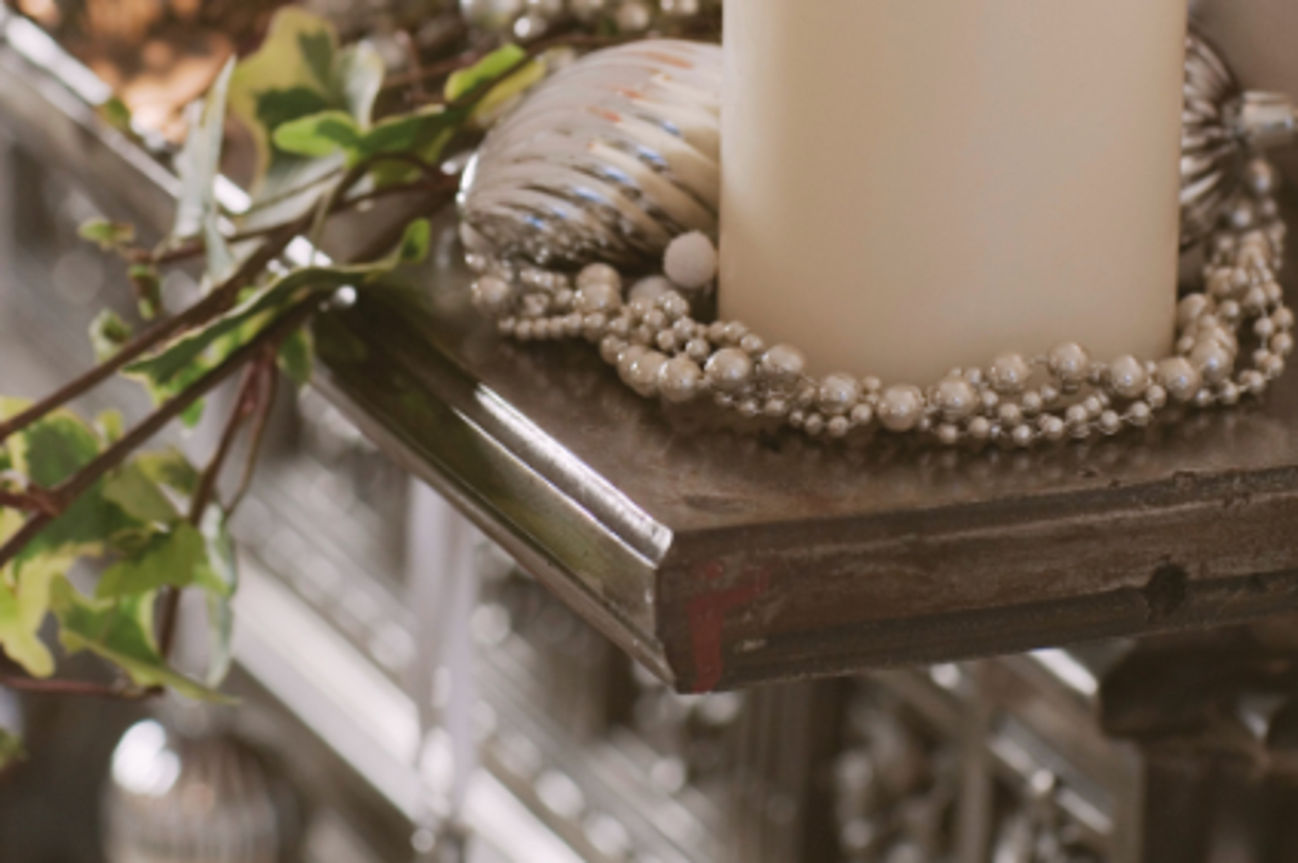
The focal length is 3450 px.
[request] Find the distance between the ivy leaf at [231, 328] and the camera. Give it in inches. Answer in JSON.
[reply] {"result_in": 20.6}
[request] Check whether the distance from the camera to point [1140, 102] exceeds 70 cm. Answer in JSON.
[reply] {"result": false}
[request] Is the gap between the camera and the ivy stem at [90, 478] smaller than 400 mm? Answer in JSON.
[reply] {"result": false}
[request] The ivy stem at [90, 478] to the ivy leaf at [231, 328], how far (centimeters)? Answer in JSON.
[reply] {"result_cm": 3.2}
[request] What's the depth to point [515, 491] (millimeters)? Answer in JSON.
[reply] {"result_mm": 491}
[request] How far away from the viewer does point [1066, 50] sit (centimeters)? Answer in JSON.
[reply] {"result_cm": 47.7}
